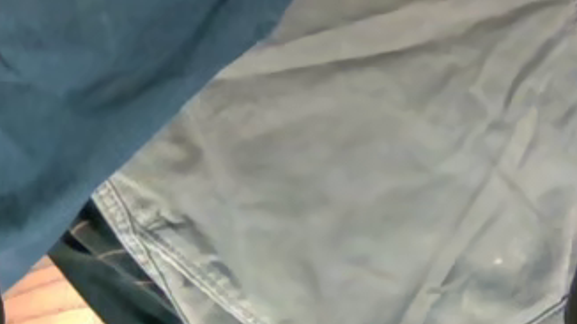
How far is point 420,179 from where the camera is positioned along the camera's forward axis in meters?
0.26

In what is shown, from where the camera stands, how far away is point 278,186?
0.873 ft

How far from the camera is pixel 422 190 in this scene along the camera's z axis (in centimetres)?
26.5

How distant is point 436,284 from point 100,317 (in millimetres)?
161

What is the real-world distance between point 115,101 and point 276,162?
0.254 feet

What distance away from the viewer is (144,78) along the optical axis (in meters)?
0.25

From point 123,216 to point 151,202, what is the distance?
0.58 inches

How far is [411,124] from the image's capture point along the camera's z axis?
25.9 centimetres

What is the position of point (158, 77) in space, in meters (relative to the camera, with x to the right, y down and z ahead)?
(-0.058, -0.038, 0.253)

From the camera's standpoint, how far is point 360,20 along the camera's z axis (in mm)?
249

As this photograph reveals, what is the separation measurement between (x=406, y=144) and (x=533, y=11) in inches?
3.19

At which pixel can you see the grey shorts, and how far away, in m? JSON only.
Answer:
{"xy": [462, 140], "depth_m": 0.260}

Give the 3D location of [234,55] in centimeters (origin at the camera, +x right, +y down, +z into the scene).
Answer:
(-2.4, -4.8, 25.3)

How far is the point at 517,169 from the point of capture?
263mm

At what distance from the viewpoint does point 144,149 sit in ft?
0.87
